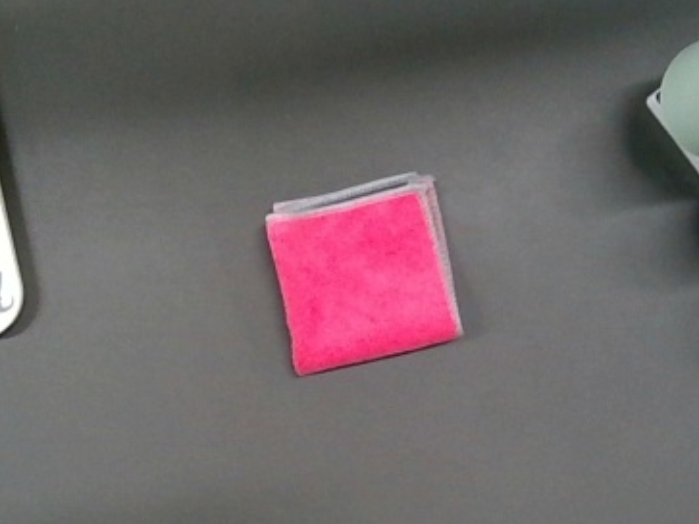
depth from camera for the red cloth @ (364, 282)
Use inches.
roughly 20.6 inches

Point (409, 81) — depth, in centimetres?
roughly 54.7 centimetres

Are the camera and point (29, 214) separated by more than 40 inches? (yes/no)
no

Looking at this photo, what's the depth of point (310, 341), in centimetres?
roughly 52.3 centimetres

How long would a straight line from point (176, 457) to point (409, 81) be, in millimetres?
roughly 322 millimetres

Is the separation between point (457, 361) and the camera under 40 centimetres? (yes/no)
no

